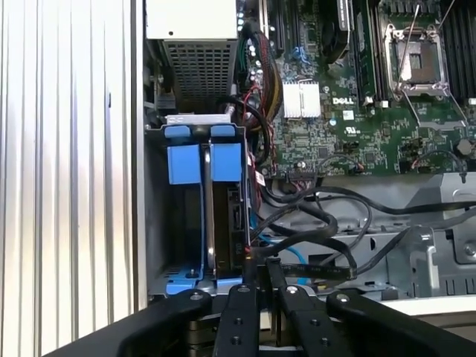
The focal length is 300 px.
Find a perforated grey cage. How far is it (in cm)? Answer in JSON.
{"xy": [202, 65], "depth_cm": 23.7}
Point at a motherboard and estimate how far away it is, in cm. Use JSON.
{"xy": [370, 100], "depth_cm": 34.3}
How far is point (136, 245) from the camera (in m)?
0.184
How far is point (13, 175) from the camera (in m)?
0.335
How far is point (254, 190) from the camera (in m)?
0.277
